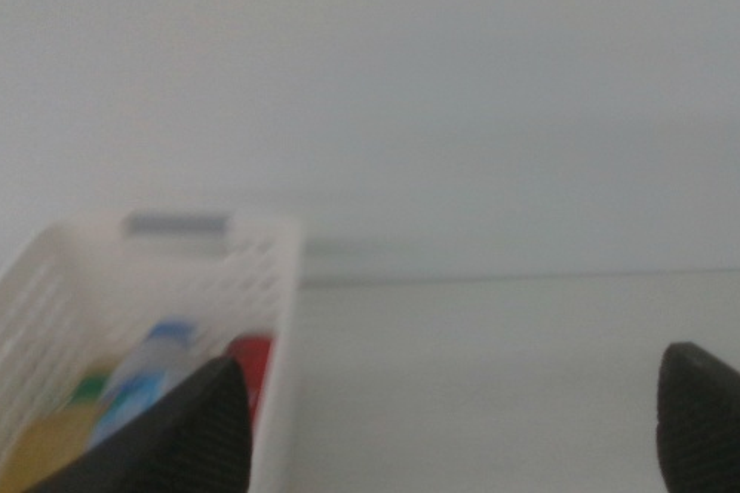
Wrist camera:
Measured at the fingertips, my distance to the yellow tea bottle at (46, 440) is 43.7 centimeters.
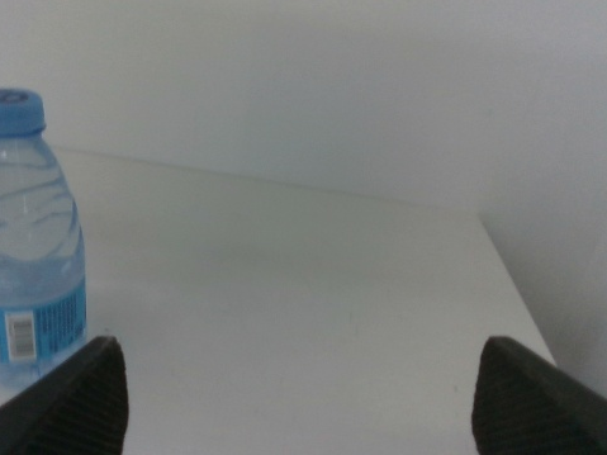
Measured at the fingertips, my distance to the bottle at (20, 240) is 22.0 centimeters.
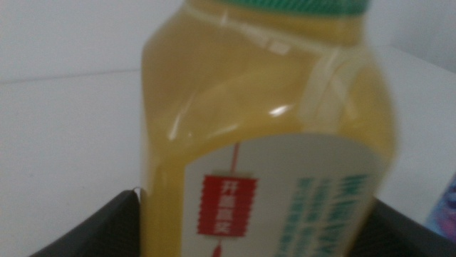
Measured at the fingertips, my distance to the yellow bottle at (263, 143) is 15.0 centimeters.
